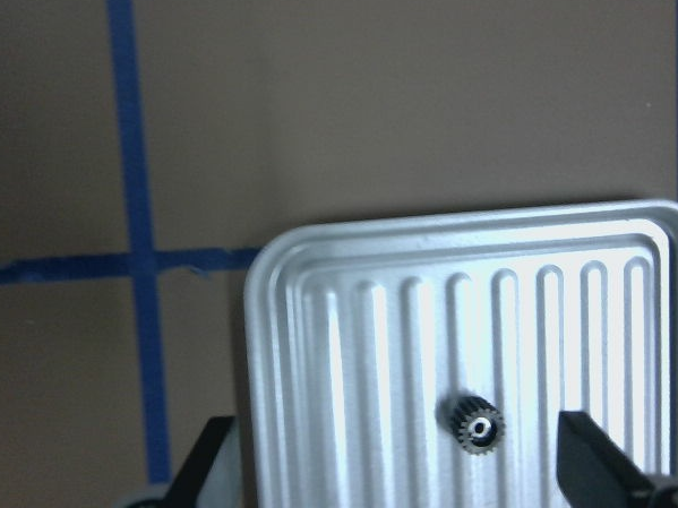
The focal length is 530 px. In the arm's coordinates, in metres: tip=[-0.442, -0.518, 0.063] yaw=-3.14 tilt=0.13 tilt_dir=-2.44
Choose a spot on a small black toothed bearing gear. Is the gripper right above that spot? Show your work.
Small black toothed bearing gear: pixel (478, 422)
Spot straight below the gripper: (368, 366)
Gap right in the picture ≈ 0.047 m
Gap up in the picture ≈ -0.024 m
Picture right, in the arm's axes = (cos(yaw), sin(yaw)) = (cos(-3.14), sin(-3.14)) = (-1.000, -0.002)
Picture up, in the arm's axes = (-sin(yaw), cos(yaw)) = (0.002, -1.000)
Move = gap right · picture right + gap up · picture up = 0.047 · (-1.000, -0.002) + (-0.024) · (0.002, -1.000) = (-0.047, 0.024) m
New position = tip + move = (-0.442, -0.518) + (-0.047, 0.024) = (-0.489, -0.494) m
Length of the move = √((-0.047)² + 0.024²) = 0.053 m
Lined up (within 0.02 m)? 0.053 ≥ 0.02, so no
